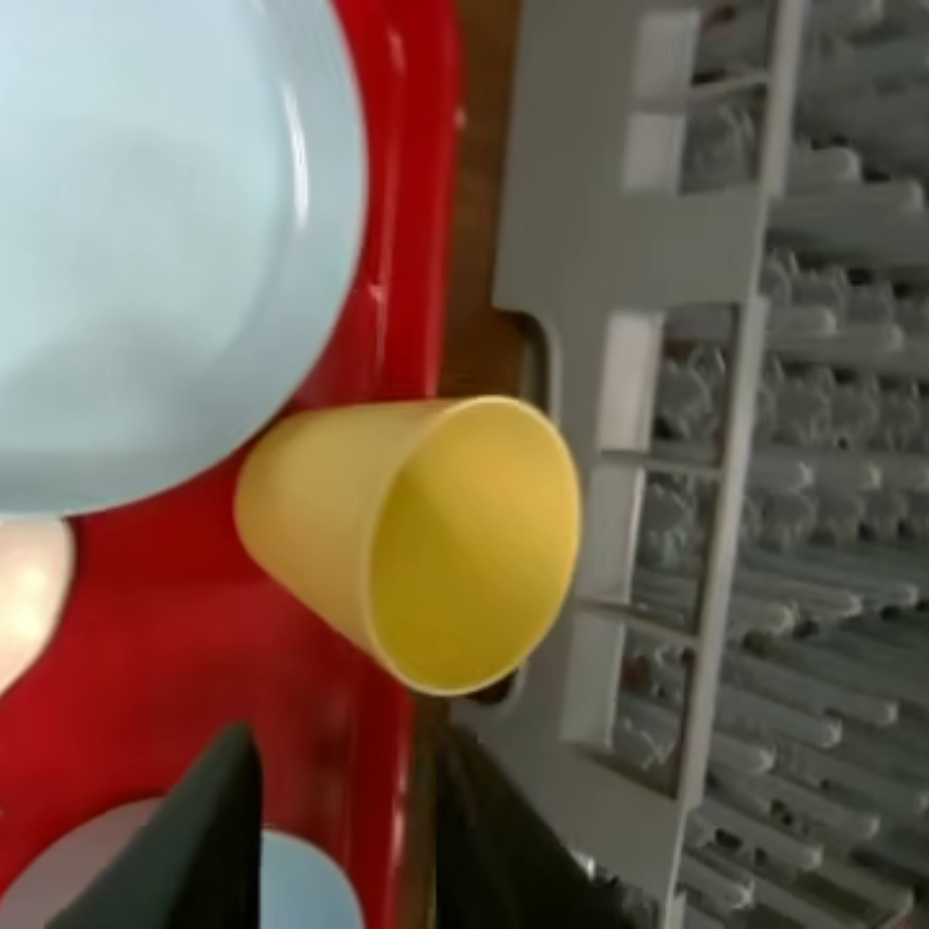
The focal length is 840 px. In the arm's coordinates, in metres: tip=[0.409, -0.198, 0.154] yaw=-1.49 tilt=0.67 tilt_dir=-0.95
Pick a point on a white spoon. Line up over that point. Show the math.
White spoon: pixel (1, 584)
Spot straight below the gripper: (29, 533)
Gap right in the image: about -0.007 m
Gap up in the image: about -0.013 m
Image right, in the arm's axes = (cos(yaw), sin(yaw)) = (cos(-1.49), sin(-1.49)) = (0.081, -0.997)
Image up, in the arm's axes = (-sin(yaw), cos(yaw)) = (0.997, 0.081)
Move = gap right * image right + gap up * image up = -0.007 * (0.081, -0.997) + (-0.013) * (0.997, 0.081) = (-0.014, 0.006) m
New position = tip + move = (0.409, -0.198) + (-0.014, 0.006) = (0.395, -0.192) m
Length of the move = sqrt((-0.014)^2 + 0.006^2) = 0.015 m
Lined up already (within 0.02 m)? 0.015 < 0.02, so yes
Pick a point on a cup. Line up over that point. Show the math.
Cup: pixel (409, 507)
Spot straight below the gripper: (29, 533)
Gap right in the image: about 0.117 m
Gap up in the image: about -0.002 m
Image right, in the arm's axes = (cos(yaw), sin(yaw)) = (cos(-1.49), sin(-1.49)) = (0.081, -0.997)
Image up, in the arm's axes = (-sin(yaw), cos(yaw)) = (0.997, 0.081)
Move = gap right * image right + gap up * image up = 0.117 * (0.081, -0.997) + (-0.002) * (0.997, 0.081) = (0.007, -0.117) m
New position = tip + move = (0.409, -0.198) + (0.007, -0.117) = (0.416, -0.315) m
Length of the move = sqrt(0.007^2 + (-0.117)^2) = 0.117 m
Lined up already (within 0.02 m)? 0.117 >= 0.02, so no
